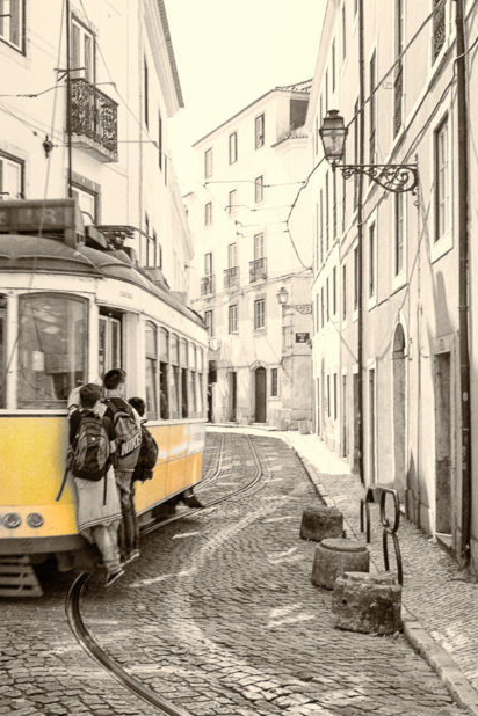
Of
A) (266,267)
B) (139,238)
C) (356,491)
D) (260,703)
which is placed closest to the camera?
(260,703)

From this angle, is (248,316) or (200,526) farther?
(248,316)

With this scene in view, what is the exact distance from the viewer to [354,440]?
21.7 m

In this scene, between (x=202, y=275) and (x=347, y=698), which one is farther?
(x=202, y=275)

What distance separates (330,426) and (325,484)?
474 inches

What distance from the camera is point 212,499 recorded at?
17135 millimetres

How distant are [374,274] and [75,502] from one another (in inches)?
463

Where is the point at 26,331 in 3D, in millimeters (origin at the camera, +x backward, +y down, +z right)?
(-8328, -214, -1747)

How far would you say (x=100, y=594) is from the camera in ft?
29.3

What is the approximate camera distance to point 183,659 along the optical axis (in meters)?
6.74

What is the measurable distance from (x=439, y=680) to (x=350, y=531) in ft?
22.6

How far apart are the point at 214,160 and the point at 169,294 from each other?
44.7 m

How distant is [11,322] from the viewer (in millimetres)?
8274

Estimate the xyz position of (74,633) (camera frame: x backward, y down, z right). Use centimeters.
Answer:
(-736, 196, -117)

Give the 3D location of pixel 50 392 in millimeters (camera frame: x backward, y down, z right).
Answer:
(-8349, 280, -1546)

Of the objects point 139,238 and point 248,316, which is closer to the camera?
point 139,238

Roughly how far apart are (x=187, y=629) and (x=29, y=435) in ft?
6.46

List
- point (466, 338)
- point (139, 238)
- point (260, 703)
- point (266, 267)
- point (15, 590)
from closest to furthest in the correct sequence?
point (260, 703) < point (15, 590) < point (466, 338) < point (139, 238) < point (266, 267)

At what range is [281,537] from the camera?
1282 cm

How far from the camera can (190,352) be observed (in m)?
14.2

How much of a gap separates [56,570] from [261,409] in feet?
132

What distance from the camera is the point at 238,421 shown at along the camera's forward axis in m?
51.9

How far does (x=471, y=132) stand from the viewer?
10301 millimetres
